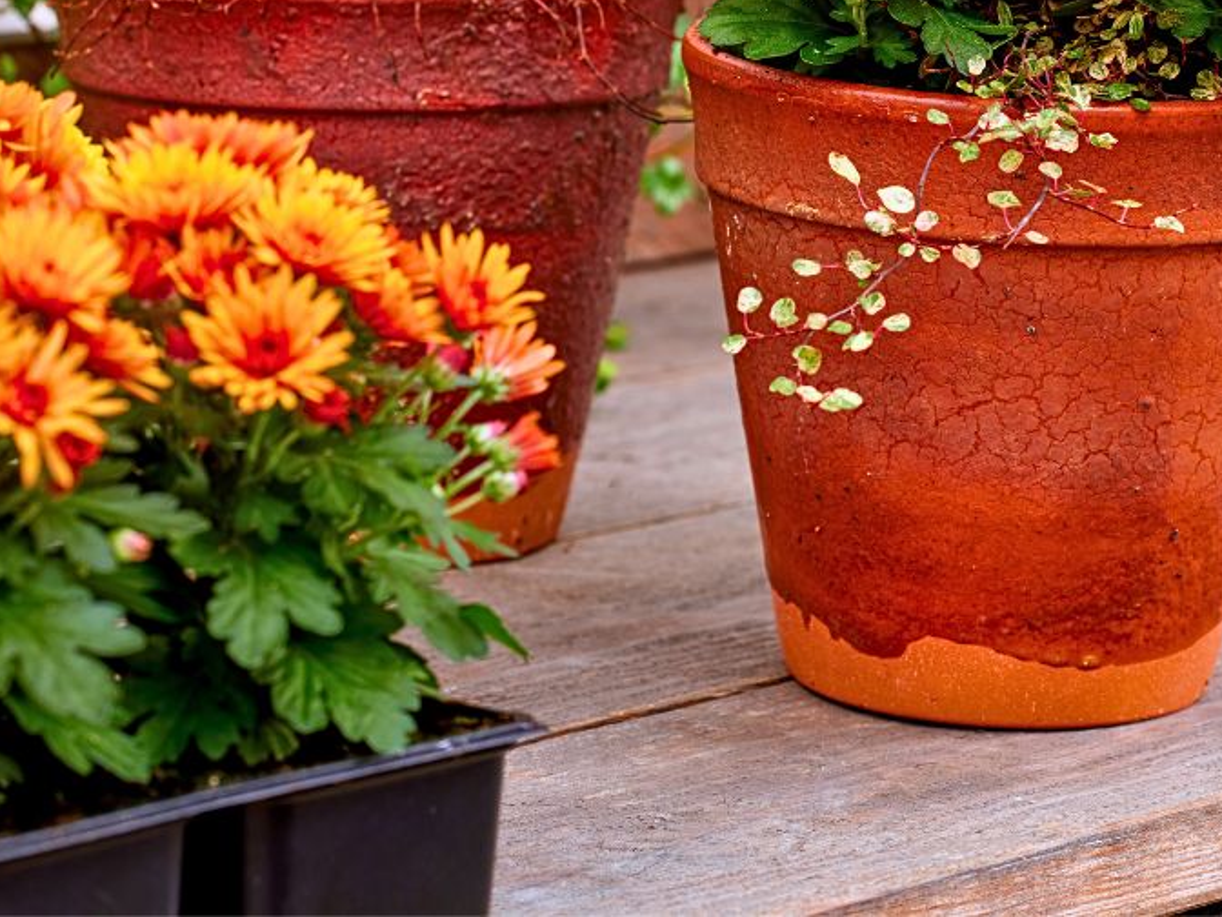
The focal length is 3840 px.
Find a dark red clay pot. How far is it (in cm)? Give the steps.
Pixel: (1021, 395)
Opposite edges: (968, 723), (1086, 113)
Size in the image = sqrt((1086 - 968)^2 + (723 - 113)^2) = 621 px
Real size: about 13.3 cm
Depth = focal length * real size / size in the image = 3840 * 13.3 / 621 = 82.2 cm
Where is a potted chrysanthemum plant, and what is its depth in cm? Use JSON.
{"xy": [1021, 135], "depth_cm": 78.7}
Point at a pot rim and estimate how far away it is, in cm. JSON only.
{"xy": [917, 99], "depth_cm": 79.3}
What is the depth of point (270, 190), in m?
0.676
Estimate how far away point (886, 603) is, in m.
0.837
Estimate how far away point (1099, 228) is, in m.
0.799
